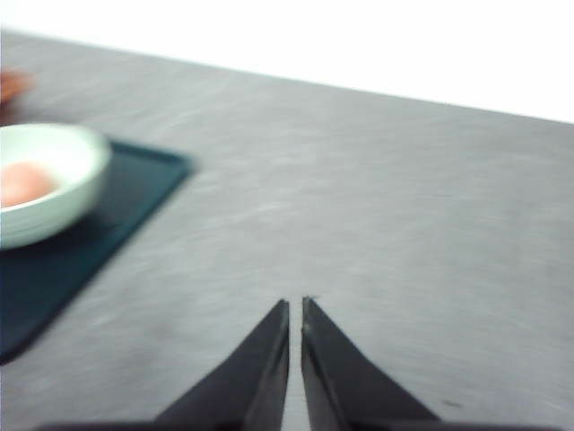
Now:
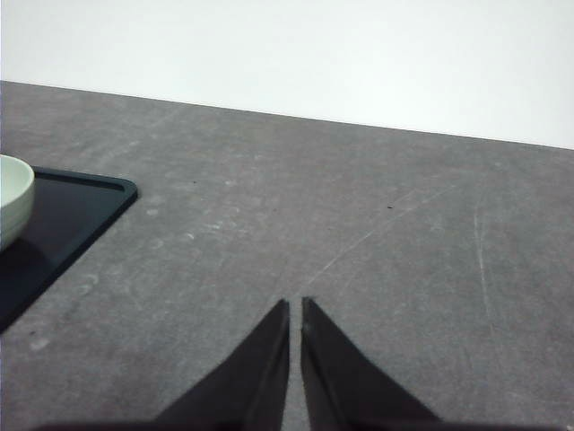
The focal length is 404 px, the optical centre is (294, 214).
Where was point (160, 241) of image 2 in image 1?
[213, 218]
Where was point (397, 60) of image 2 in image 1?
[467, 30]
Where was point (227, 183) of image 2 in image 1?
[278, 160]
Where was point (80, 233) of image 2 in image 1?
[141, 207]
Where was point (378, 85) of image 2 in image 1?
[444, 57]
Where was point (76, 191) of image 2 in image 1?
[138, 163]
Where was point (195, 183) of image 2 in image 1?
[247, 159]
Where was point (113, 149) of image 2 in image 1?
[172, 118]
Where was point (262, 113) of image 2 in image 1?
[318, 82]
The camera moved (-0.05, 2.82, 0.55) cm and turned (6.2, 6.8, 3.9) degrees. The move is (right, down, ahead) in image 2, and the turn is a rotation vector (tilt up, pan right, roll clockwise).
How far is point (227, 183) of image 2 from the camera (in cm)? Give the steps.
Same point in image 1: (278, 160)
Lens distortion: small
Corrected for the turn = (278, 160) rotated by (-6.2, -6.8, -3.9) degrees = (228, 207)
Disparity in y = 207 - 183 = 24 px
Pixels from centre = 207 - 214 = -7 px
Depth = (focal length * move down - pixels from centre * move ahead) / disparity = (404 * 2.82 - (-7) * 0.55) / 24 = (1139.28 - (-3.85)) / 24 = 1143.13 / 24 = 47.6 cm
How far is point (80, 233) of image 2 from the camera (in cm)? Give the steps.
Same point in image 1: (141, 207)
Lens distortion: small
Corrected for the turn = (141, 207) rotated by (-6.2, -6.8, -3.9) degrees = (84, 264)
Disparity in y = 264 - 233 = 31 px
Pixels from centre = 264 - 214 = 50 px
Depth = (focal length * move down - pixels from centre * move ahead) / disparity = (404 * 2.82 - 50 * 0.55) / 31 = (1139.28 - 27.5) / 31 = 1111.78 / 31 = 35.9 cm
